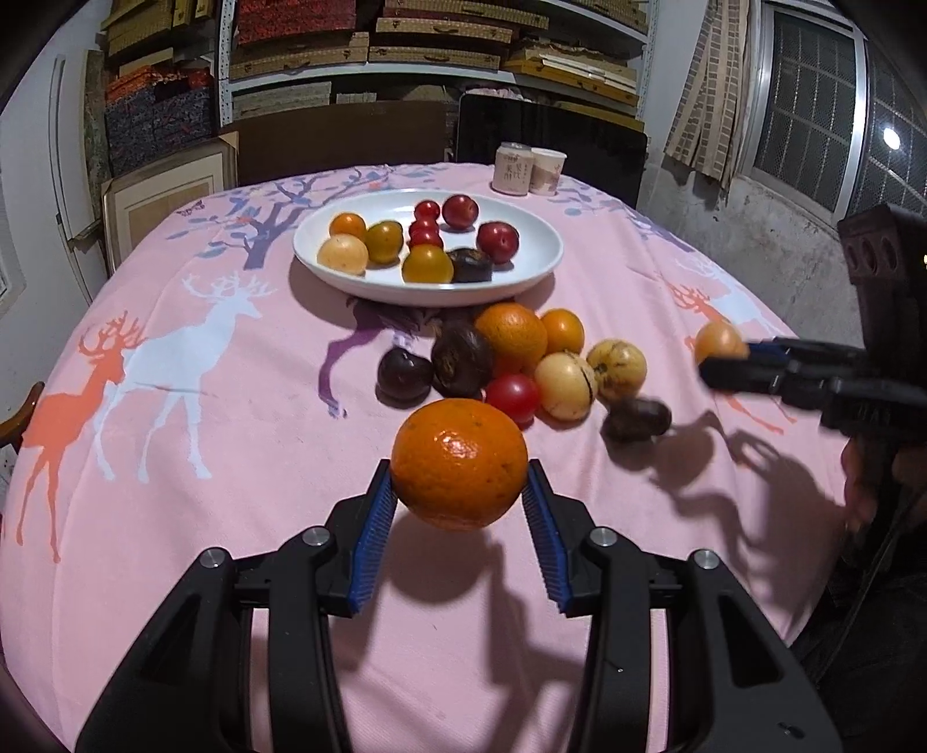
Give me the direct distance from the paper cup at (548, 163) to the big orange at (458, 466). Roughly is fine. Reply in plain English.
Approximately 62 cm.
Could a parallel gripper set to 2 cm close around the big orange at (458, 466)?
no
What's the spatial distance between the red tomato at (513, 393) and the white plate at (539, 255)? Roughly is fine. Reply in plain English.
The distance is about 19 cm.
